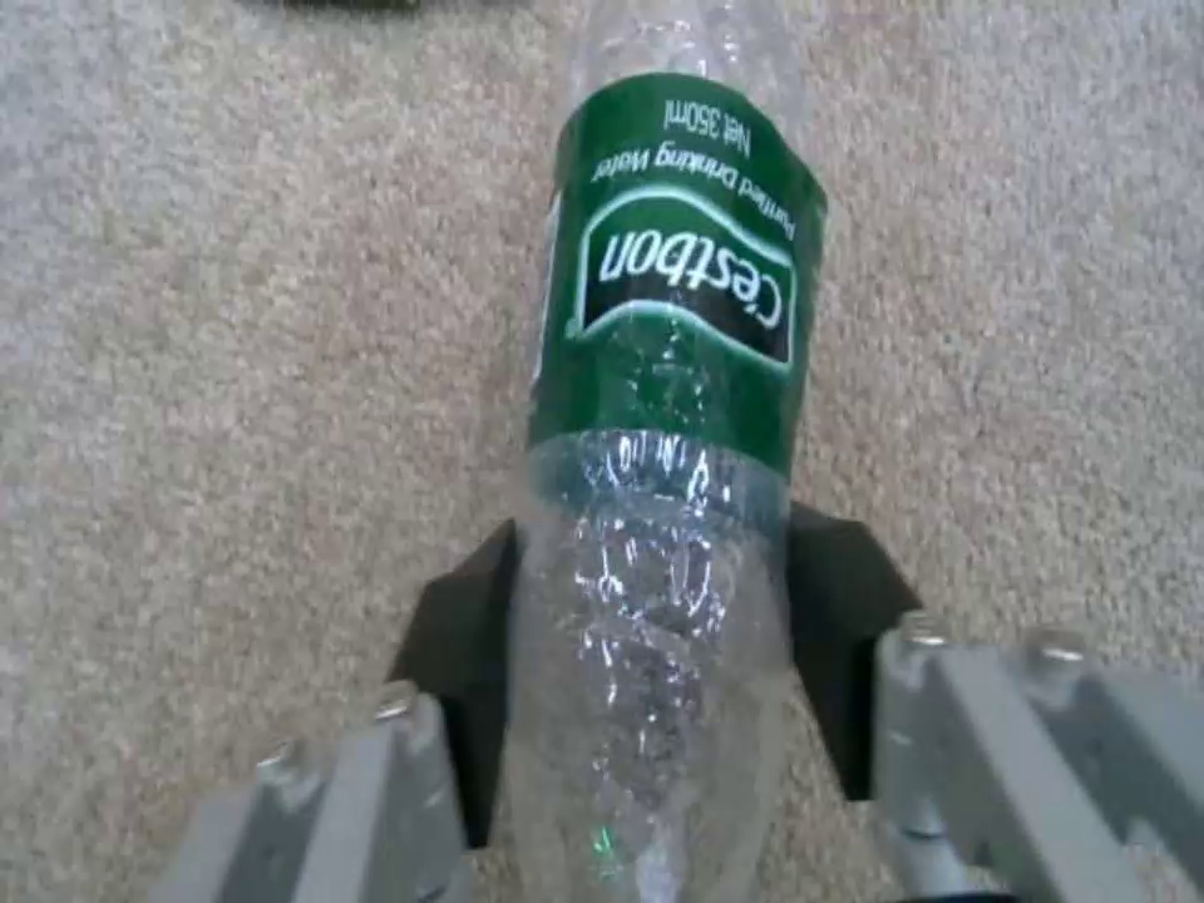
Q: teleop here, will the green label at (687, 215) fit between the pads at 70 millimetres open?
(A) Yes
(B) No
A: (A) Yes
